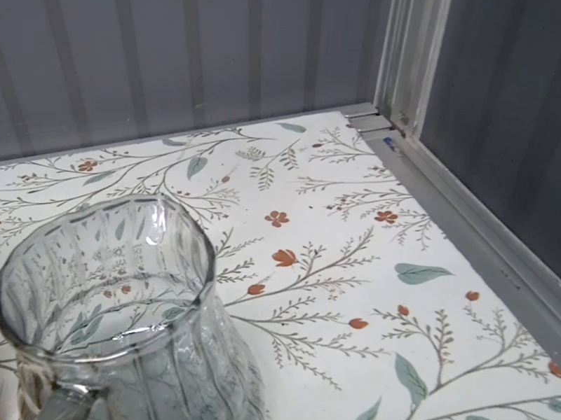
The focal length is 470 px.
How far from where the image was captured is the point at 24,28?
0.392m

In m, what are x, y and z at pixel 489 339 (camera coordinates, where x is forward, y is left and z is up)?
(0.260, -0.107, -0.066)

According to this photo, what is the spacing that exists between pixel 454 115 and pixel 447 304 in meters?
0.223

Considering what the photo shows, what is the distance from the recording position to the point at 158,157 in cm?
40.4

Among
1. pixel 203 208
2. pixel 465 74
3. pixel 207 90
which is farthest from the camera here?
pixel 207 90

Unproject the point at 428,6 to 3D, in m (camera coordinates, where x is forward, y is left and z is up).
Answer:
(0.466, -0.123, 0.162)

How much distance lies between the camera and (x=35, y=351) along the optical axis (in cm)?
12.7

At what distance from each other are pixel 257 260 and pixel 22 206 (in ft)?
0.625

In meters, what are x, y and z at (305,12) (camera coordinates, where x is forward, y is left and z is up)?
(0.461, -0.017, 0.162)

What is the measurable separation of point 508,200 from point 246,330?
0.812 ft

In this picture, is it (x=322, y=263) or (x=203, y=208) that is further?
(x=203, y=208)

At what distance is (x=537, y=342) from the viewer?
0.264 m

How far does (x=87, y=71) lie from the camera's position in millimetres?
425

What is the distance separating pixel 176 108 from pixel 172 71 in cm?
3.3

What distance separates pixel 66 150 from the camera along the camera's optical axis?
1.490 feet

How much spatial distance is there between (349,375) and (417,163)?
0.237m

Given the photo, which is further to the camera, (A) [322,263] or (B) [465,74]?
(B) [465,74]

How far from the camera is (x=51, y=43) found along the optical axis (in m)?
0.403

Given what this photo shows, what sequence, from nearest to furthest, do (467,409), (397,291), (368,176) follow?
(467,409)
(397,291)
(368,176)

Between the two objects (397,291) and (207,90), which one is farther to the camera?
(207,90)

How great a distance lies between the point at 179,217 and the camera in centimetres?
18.5

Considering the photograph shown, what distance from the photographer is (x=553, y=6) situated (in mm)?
354

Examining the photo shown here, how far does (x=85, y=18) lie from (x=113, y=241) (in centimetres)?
28.1
